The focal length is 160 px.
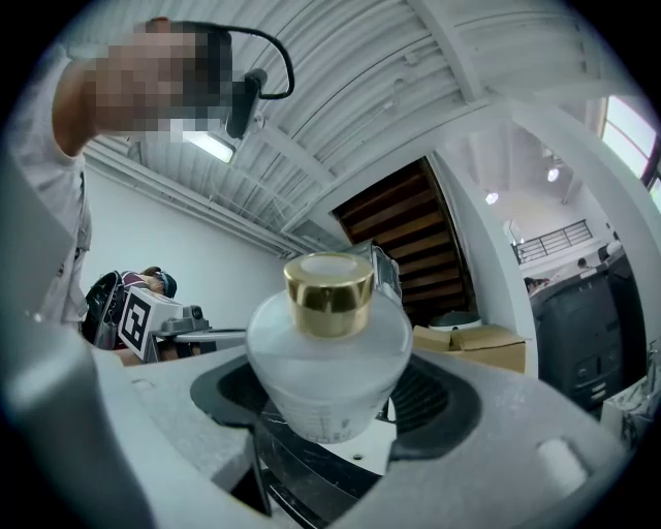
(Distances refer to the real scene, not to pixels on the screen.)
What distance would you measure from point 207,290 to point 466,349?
8.432ft

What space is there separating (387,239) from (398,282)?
0.745 meters

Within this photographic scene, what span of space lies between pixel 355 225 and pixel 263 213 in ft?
4.928

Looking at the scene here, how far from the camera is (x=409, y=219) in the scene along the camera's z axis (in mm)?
1838

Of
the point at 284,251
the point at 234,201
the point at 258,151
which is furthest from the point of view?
the point at 284,251

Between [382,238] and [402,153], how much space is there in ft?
3.645

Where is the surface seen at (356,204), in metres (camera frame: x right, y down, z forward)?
(0.324, -0.780, 1.976)

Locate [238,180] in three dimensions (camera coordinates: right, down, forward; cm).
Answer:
(-129.1, -113.2, 179.7)

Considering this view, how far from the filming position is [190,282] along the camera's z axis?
1.631 m

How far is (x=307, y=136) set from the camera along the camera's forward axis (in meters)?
1.350

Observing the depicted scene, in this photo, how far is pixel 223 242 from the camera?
2.129m

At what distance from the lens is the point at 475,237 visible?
995 mm

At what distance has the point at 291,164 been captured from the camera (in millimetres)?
1651

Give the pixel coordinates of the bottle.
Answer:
[328,363]

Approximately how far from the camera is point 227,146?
108.1 centimetres

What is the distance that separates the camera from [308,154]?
1.485 metres

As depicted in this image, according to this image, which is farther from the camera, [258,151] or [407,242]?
[407,242]

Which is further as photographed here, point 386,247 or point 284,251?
point 284,251
